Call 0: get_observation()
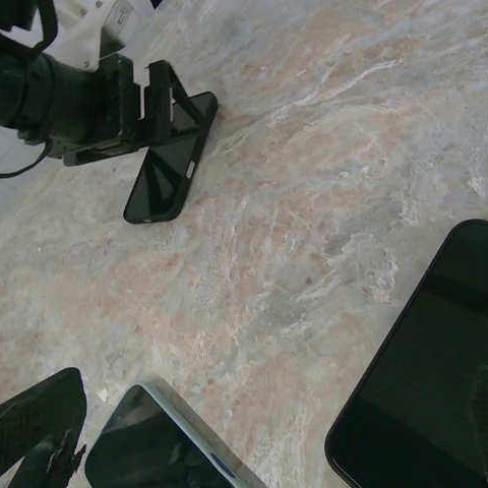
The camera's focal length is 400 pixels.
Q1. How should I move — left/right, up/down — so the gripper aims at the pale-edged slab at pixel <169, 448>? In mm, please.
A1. 66 left; 149 down

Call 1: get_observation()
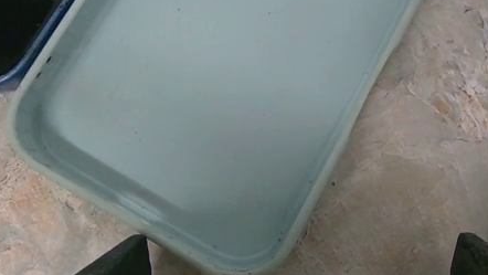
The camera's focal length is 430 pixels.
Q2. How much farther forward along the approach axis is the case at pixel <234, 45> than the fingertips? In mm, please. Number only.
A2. 37

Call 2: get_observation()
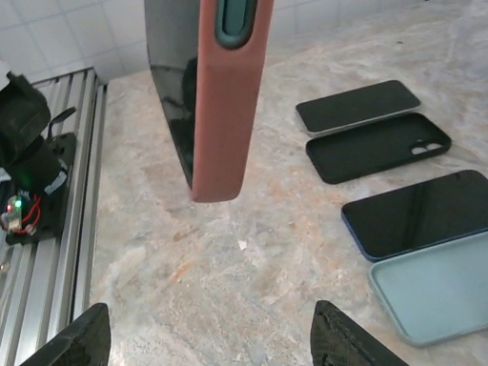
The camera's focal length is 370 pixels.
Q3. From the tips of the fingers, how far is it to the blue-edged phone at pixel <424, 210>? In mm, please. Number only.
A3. 340

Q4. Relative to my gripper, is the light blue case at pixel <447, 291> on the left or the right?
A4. right

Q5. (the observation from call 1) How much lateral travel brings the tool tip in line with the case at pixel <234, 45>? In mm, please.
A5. 18 left

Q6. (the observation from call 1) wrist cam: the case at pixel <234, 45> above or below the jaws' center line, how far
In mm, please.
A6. 36 up

